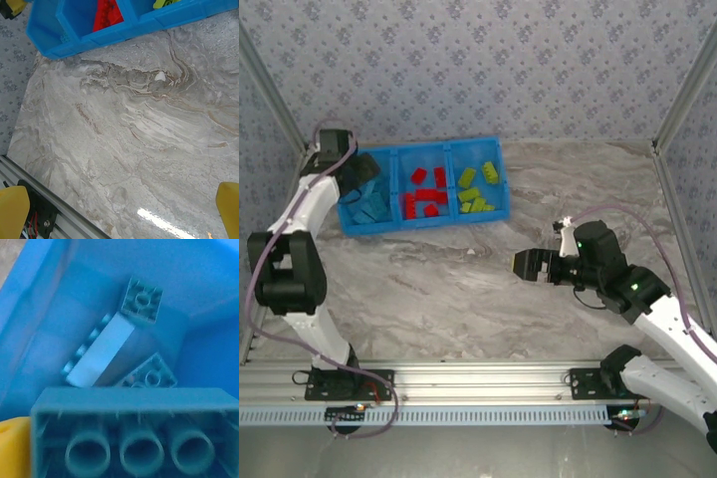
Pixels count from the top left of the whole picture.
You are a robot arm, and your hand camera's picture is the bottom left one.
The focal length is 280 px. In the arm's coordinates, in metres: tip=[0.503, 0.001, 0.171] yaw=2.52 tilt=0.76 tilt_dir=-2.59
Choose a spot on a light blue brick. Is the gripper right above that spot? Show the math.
Light blue brick: at (139, 434)
Where the gripper would land: (140, 433)
Offset right in the image ≈ -0.006 m
Offset up in the image ≈ 0.001 m
Image right, in the arm's axes = (cos(yaw), sin(yaw)) = (cos(2.52), sin(2.52)) = (-0.813, 0.582)
Image up, in the arm's axes = (-sin(yaw), cos(yaw)) = (-0.582, -0.813)
Move = offset right * image right + offset up * image up = -0.006 * (-0.813, 0.582) + 0.001 * (-0.582, -0.813) = (0.004, -0.004) m
Target = tip + move = (0.503, 0.001) + (0.004, -0.004) = (0.507, -0.003) m
Length of the move = sqrt(0.004^2 + (-0.004)^2) = 0.006 m
Lined up (within 0.02 m)? 0.006 < 0.02, so yes
